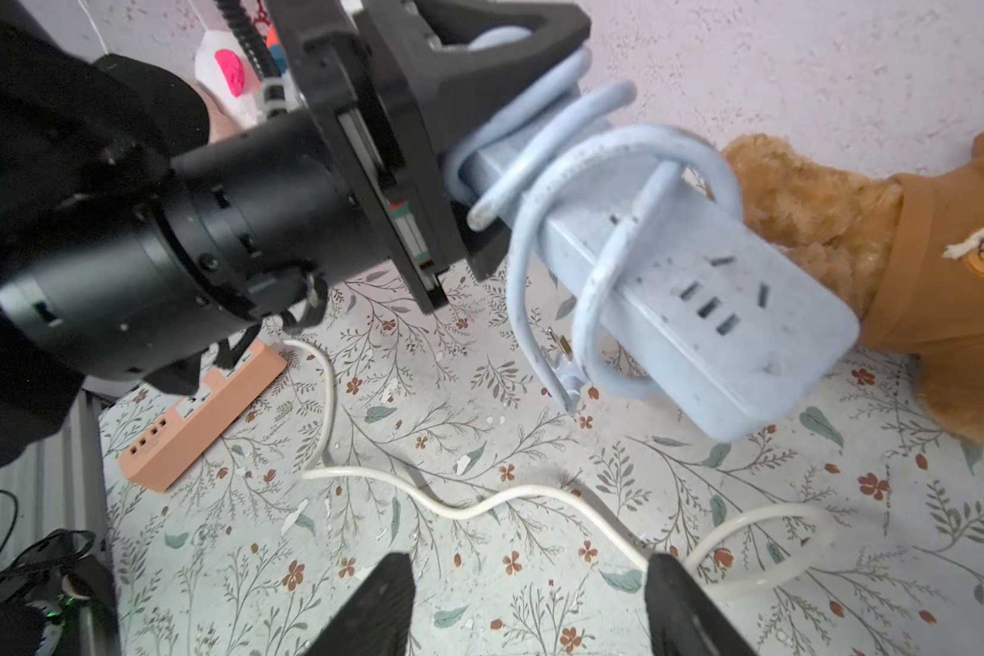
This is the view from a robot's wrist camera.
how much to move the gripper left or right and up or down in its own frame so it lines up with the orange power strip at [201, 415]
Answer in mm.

331 left; 145 down

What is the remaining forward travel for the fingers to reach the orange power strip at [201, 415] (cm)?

26.6

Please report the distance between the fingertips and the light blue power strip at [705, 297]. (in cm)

8.1

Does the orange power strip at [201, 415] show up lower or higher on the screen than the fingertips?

higher

